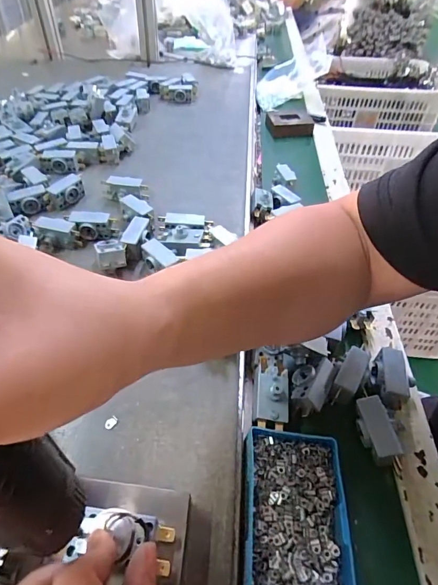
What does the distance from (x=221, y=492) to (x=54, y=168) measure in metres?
0.476

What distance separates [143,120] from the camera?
64.3cm

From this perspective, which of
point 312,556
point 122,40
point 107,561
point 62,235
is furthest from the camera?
point 122,40

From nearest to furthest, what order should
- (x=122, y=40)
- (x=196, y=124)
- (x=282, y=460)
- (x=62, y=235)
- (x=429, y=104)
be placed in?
1. (x=282, y=460)
2. (x=62, y=235)
3. (x=196, y=124)
4. (x=122, y=40)
5. (x=429, y=104)

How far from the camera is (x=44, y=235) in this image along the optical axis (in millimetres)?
417

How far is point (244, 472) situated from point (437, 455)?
165mm

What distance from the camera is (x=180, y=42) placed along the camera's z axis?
39.09 inches

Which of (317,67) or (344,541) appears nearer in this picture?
(344,541)

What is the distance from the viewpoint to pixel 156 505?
24.5 cm

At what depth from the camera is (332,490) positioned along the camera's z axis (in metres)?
0.293

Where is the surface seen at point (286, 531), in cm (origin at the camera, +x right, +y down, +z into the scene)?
(4.8, 16.9, 28.0)

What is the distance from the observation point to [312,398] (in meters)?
0.326

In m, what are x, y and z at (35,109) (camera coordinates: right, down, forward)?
(-0.323, -0.322, 0.611)

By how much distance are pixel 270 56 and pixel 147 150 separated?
62.1 cm

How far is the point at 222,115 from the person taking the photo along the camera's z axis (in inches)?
26.29

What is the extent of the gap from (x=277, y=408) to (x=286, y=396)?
14 mm

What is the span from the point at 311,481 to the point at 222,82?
75.3cm

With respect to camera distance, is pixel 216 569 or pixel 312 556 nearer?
pixel 216 569

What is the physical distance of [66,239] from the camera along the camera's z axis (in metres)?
0.415

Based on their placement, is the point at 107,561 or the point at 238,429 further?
the point at 238,429

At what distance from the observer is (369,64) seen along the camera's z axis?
5.030 ft

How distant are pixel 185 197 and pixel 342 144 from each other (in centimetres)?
74.5

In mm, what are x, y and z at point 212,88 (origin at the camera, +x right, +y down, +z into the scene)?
(-14, -420, 728)
